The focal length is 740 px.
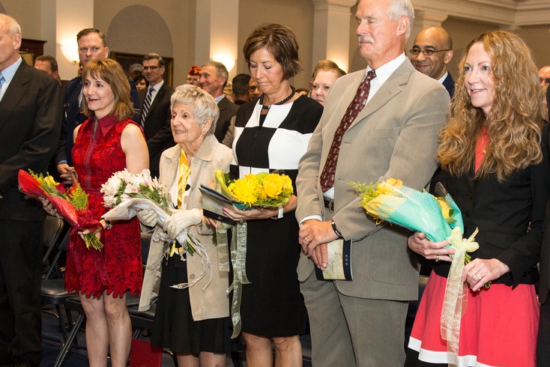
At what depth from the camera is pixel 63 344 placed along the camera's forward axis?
4709 mm

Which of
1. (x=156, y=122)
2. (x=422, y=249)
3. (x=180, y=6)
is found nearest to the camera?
(x=422, y=249)

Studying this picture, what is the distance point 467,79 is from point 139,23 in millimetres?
11228

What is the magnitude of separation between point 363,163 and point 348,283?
44cm

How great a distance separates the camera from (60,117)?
4400mm

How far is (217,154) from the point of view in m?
3.44

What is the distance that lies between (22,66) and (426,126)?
9.10ft

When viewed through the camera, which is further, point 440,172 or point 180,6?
point 180,6

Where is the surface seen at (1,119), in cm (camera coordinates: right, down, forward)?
(-157, -37, 429)

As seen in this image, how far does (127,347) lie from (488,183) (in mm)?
2170

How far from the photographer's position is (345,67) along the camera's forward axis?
595 inches

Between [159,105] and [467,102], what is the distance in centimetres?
446

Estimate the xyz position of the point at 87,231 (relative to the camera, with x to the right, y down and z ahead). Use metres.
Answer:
(-0.89, 0.23, 3.52)

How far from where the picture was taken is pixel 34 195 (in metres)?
3.71

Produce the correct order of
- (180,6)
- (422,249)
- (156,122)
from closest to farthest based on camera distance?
(422,249) → (156,122) → (180,6)

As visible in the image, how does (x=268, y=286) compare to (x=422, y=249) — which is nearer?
(x=422, y=249)

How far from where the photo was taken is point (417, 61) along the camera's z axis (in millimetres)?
4716

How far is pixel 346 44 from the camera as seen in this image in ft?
48.8

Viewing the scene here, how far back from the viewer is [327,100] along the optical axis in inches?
118

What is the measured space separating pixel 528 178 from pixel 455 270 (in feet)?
1.30

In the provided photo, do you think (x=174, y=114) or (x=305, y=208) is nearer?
(x=305, y=208)

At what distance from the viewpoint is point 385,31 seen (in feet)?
8.98

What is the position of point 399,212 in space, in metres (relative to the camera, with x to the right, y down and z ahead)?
(0.38, 0.09, 2.23)
